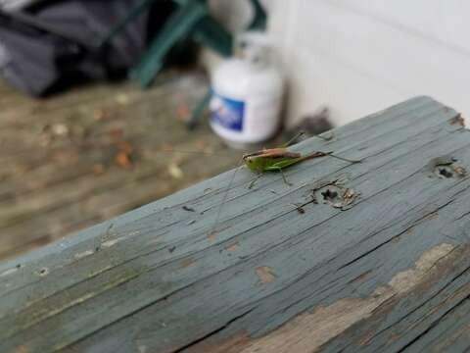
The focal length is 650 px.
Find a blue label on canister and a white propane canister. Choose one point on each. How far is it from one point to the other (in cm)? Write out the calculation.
Blue label on canister: at (227, 112), depth ≈ 255.2 cm
White propane canister: at (247, 94), depth ≈ 245.6 cm
Gap across the image ≈ 9.5 cm
Depth gap = 255.2 - 245.6 = 9.6 cm
Distance = √(gap across the image² + depth gap²) = √(9.5² + 9.6²) = 13.5 cm
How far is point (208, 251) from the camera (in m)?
0.832
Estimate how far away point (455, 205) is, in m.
0.914
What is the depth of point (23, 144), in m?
2.577
